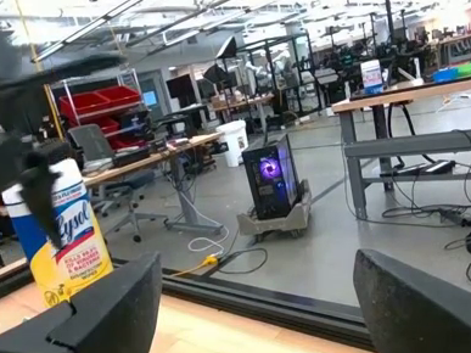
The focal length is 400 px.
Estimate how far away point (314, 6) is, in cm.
476.0
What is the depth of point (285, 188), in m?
2.542
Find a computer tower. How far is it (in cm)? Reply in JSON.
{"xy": [269, 163], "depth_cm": 250.9}
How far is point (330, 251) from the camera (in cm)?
230.0
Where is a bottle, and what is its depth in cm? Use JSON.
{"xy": [72, 267], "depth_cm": 52.6}
